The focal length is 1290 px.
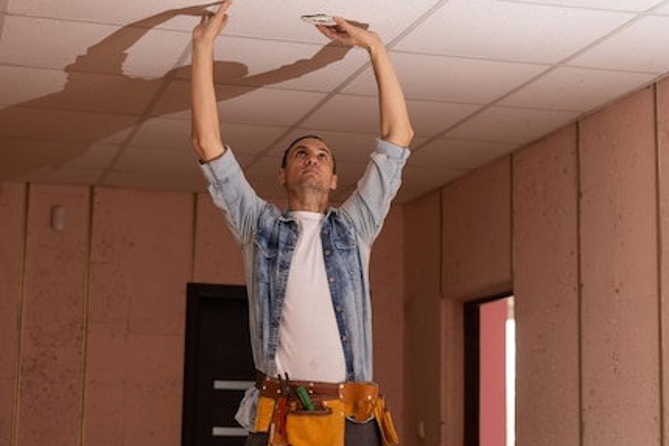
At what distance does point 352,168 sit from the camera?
7.00m

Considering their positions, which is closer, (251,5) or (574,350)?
(251,5)

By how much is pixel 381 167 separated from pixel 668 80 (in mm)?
2079

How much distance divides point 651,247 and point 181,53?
6.74ft

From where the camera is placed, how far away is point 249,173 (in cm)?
718

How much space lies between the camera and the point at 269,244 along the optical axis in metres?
3.38

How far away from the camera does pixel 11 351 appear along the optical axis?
735 centimetres

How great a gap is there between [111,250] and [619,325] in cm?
334

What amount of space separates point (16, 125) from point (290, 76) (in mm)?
1578

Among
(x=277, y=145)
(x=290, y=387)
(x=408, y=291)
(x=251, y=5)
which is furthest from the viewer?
(x=408, y=291)

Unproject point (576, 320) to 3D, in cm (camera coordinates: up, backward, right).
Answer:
(-44, -585, 110)

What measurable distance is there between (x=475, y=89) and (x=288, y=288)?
2315 mm

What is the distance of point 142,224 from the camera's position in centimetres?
769

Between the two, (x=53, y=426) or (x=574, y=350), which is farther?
(x=53, y=426)

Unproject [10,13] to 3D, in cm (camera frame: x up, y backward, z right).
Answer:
(73, -447, -113)

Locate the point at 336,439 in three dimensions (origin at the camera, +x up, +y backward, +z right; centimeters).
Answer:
(-53, -319, 1)

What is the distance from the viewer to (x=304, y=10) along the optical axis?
4392mm

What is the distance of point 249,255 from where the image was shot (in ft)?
11.2

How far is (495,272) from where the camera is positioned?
671cm

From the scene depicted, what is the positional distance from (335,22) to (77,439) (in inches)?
153

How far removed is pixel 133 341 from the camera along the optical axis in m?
7.56

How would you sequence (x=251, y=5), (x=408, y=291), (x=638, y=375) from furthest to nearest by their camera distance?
(x=408, y=291) > (x=638, y=375) > (x=251, y=5)

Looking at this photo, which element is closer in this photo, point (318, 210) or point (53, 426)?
point (318, 210)
